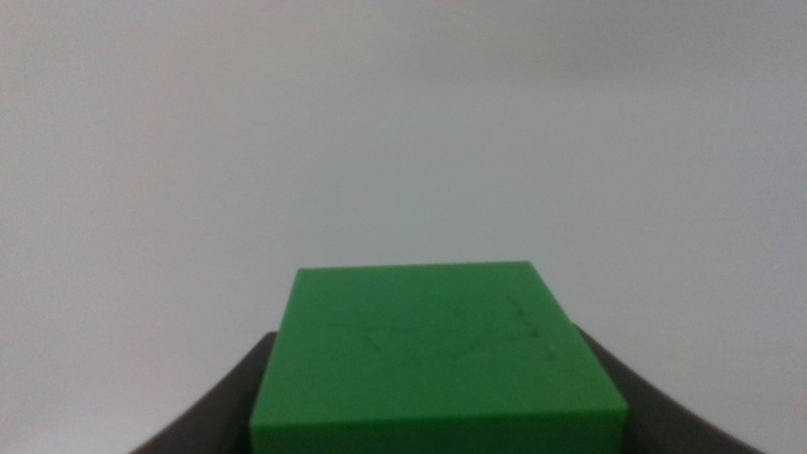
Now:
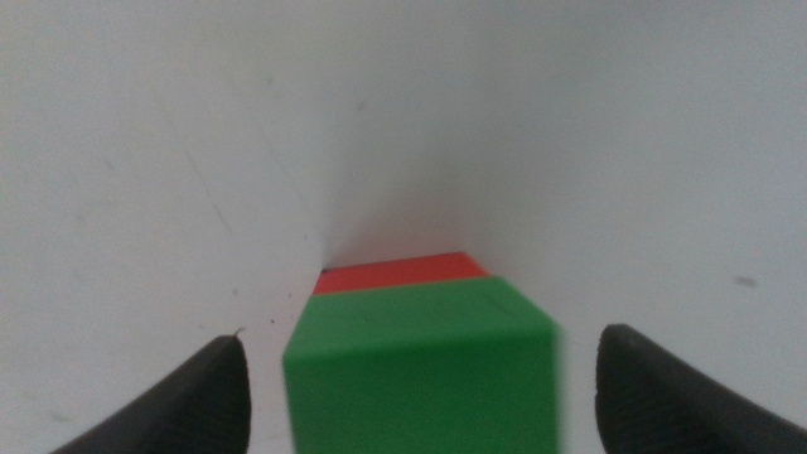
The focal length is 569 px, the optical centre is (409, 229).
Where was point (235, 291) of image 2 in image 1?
out of view
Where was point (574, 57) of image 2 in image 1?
out of view
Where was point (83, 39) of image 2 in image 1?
out of view
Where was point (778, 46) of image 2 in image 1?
out of view
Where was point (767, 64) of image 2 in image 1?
out of view
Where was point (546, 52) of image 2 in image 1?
out of view
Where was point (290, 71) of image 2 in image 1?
out of view
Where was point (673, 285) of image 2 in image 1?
out of view
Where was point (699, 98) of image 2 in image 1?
out of view
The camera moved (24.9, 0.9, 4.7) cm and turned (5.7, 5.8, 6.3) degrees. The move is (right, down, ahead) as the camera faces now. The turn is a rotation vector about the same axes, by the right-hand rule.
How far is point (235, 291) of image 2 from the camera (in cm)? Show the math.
Same point in image 1: out of view, so can't triangulate
Depth ≈ 19.8 cm
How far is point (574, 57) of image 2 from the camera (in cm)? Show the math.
Same point in image 1: out of view, so can't triangulate
Depth ≈ 19.3 cm
